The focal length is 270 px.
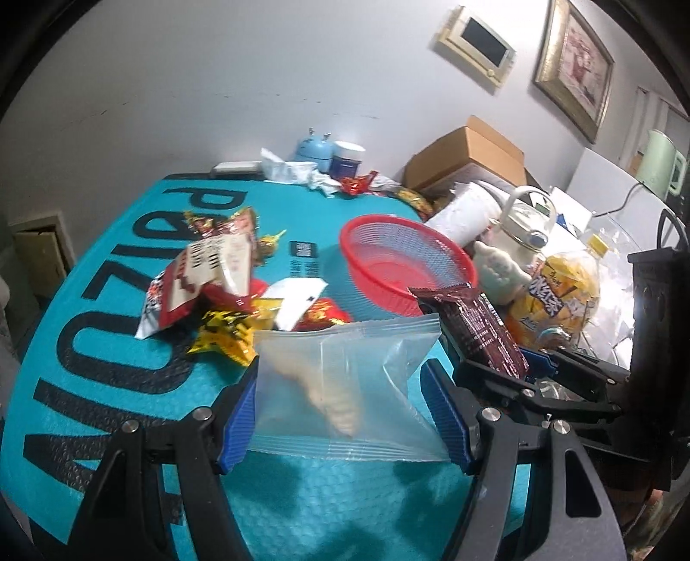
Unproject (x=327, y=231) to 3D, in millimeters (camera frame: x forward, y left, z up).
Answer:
(416, 26, 97)

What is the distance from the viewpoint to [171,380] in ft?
0.597

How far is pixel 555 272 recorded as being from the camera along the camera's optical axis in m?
0.256

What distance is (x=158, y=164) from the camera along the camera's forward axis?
0.478 m

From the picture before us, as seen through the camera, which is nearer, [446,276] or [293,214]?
[446,276]

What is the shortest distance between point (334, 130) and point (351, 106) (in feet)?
0.239

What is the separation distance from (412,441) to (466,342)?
0.078 m

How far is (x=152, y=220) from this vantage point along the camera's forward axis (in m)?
0.332

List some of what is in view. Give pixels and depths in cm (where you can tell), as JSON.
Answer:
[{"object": "basket", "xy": [406, 260], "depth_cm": 39.3}, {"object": "teal mat", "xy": [108, 345]}, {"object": "clear zip bag", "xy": [341, 380]}]

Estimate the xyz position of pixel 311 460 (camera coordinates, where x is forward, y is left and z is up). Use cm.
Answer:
(16.9, 2.4, -12.6)

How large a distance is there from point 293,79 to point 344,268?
463 millimetres

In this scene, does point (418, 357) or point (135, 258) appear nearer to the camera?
point (418, 357)

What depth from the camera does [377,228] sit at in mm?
370

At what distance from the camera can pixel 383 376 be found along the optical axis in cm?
8.9

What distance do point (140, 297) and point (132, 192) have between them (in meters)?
0.504

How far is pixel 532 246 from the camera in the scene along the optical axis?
304mm

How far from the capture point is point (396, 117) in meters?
0.549

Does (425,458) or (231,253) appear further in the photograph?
(231,253)
